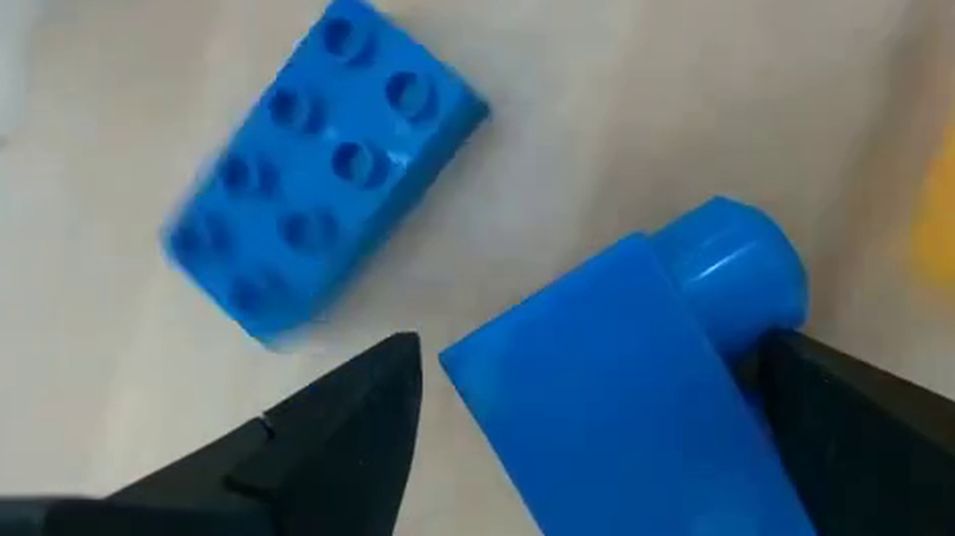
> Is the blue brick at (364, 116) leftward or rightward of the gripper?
Left.
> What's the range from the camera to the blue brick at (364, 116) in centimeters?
Approx. 12.0 cm.
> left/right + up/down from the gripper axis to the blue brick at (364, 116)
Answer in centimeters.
3.9 cm to the left and 3.5 cm up.
